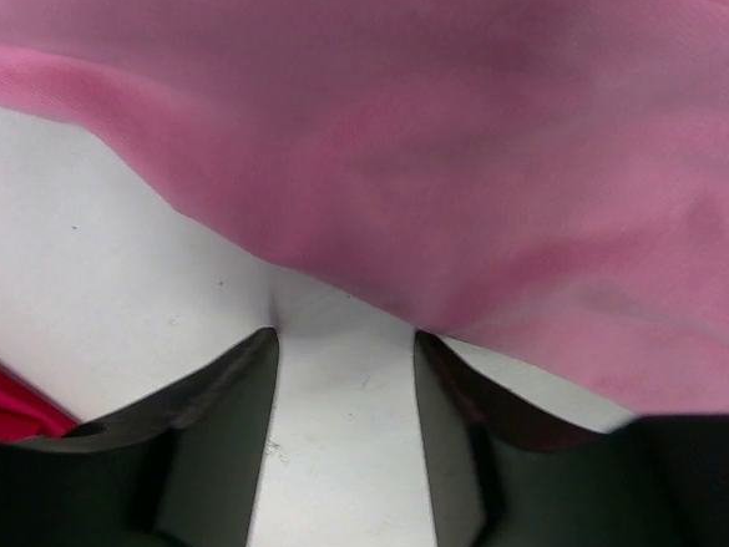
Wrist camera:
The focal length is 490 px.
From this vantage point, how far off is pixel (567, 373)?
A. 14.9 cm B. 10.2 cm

A

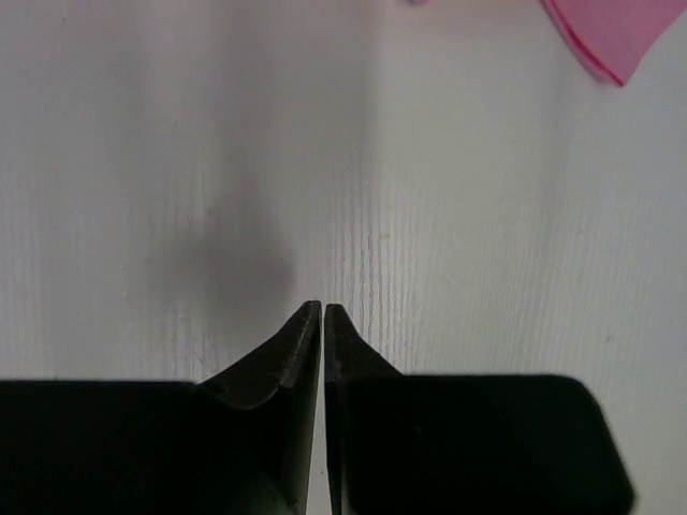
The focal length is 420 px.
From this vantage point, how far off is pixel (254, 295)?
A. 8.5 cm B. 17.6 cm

B

